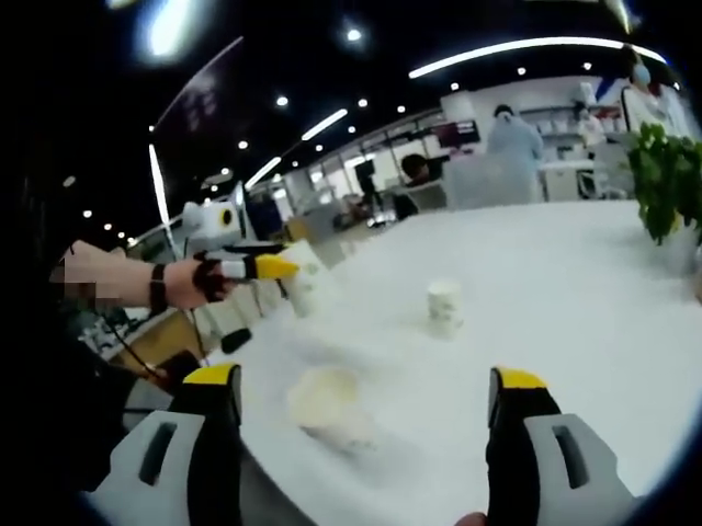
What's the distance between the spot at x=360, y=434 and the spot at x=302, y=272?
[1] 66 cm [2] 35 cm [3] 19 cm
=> [3] 19 cm
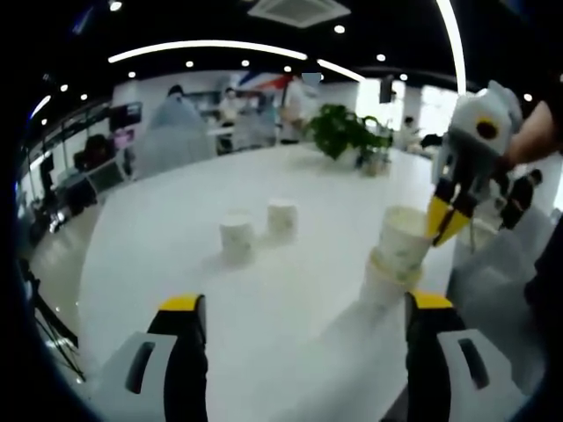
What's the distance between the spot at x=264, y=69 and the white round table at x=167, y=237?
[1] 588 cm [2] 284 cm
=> [1] 588 cm
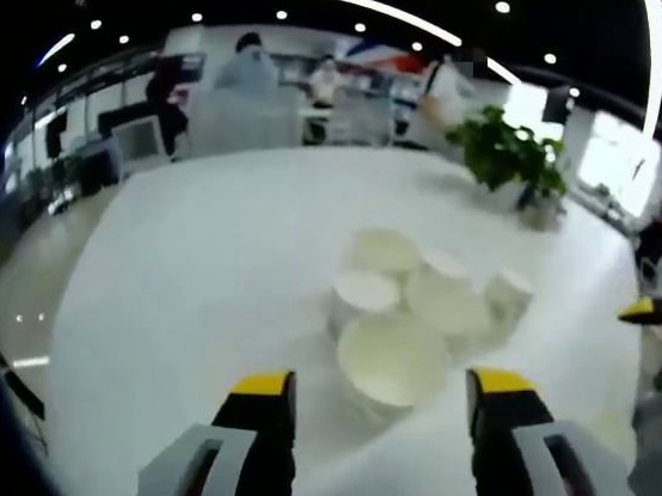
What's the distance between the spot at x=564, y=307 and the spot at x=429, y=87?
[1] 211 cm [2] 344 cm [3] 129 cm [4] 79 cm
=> [3] 129 cm
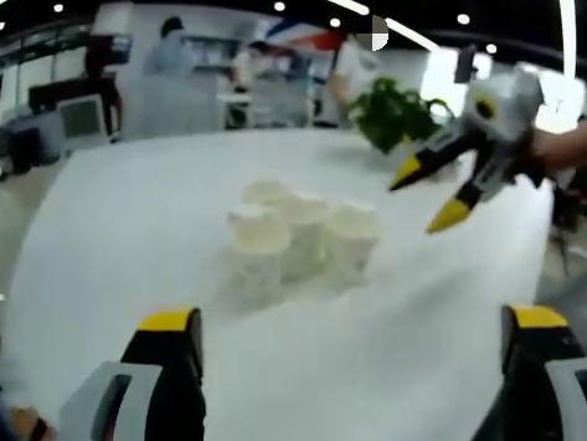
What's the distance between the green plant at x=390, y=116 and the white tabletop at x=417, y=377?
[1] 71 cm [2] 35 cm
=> [1] 71 cm
